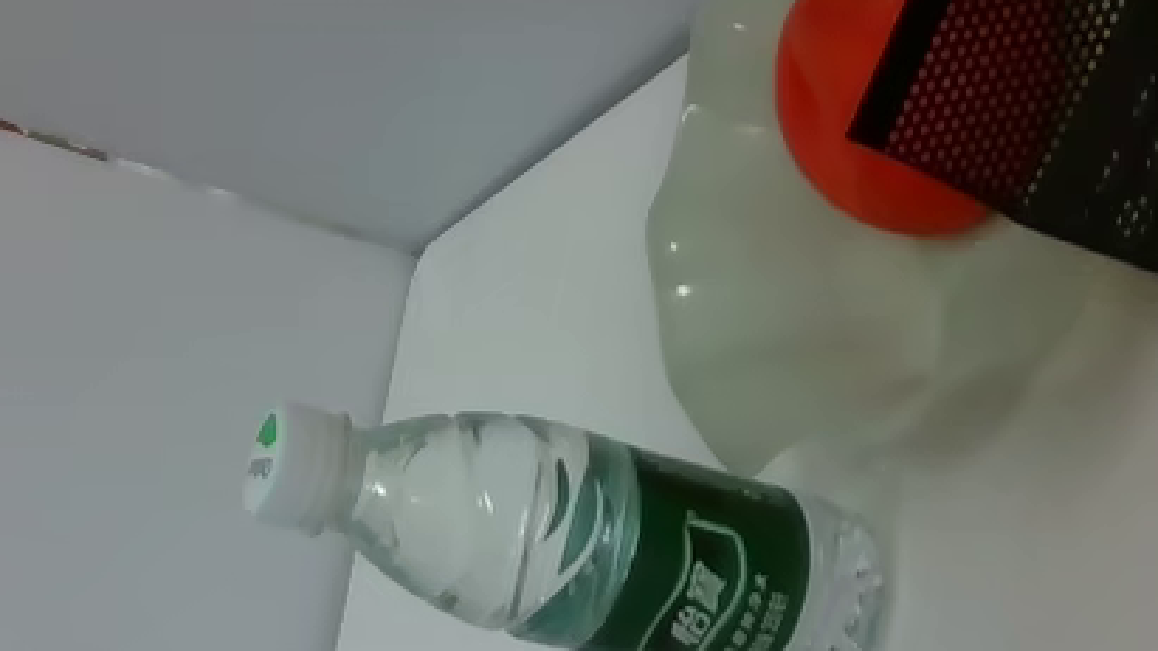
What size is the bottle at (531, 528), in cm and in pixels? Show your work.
True span ≈ 17.7 cm
Edges: (256, 449), (873, 626)
Span in pixels = √((873 - 256)² + (626 - 449)²) = 642 px
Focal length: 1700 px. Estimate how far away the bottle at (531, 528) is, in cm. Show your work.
Distance from the camera = focal length × true span / span in pixels = 1700 × 17.7 / 642 = 46.9 cm
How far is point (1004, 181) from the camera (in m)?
0.342
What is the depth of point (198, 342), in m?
0.945
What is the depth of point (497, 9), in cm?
70.9
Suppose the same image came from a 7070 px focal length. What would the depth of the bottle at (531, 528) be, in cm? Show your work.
Distance from the camera = focal length × true span / span in pixels = 7070 × 17.7 / 642 = 194.9 cm
